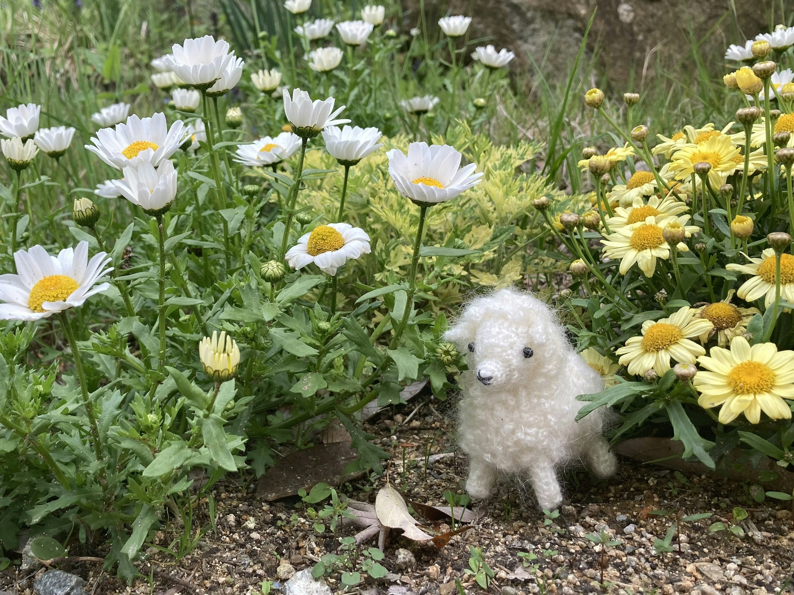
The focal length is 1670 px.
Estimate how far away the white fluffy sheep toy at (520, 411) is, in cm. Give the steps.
Opposite edges: (513, 288), (545, 508)
True size: about 7.2 cm
Apparent size = sqrt((545 - 513)^2 + (508 - 288)^2) = 222 px
Distance from the camera = focal length * true size / apparent size = 1670 * 7.2 / 222 = 54.2 cm
